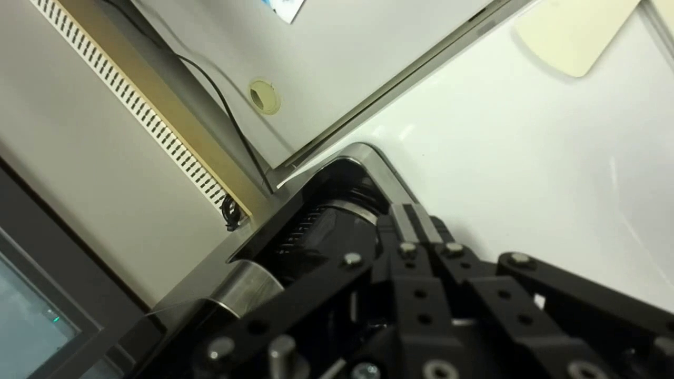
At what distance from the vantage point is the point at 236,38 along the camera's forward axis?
67.4 cm

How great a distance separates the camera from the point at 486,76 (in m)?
0.37

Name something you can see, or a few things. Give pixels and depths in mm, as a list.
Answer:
- carafe [342,232]: 431 mm

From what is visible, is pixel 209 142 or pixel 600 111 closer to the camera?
pixel 600 111

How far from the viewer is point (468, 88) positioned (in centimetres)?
38.7

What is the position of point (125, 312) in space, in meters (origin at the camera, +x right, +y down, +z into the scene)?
(-0.322, 0.183, 0.584)

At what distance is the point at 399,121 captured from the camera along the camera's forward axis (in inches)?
17.42

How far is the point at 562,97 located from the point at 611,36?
0.06m

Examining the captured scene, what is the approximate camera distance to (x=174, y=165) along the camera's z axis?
0.71m

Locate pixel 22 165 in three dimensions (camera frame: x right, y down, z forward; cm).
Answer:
(-46.4, -3.8, 56.9)

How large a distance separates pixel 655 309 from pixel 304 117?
63.1 cm

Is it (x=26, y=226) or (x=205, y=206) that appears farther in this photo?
(x=205, y=206)

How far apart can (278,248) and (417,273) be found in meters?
0.31

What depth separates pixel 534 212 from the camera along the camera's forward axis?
420 millimetres

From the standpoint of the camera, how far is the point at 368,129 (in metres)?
0.47

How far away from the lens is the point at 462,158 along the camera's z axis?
1.399ft

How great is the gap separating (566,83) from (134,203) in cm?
63.7

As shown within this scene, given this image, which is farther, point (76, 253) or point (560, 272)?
point (76, 253)
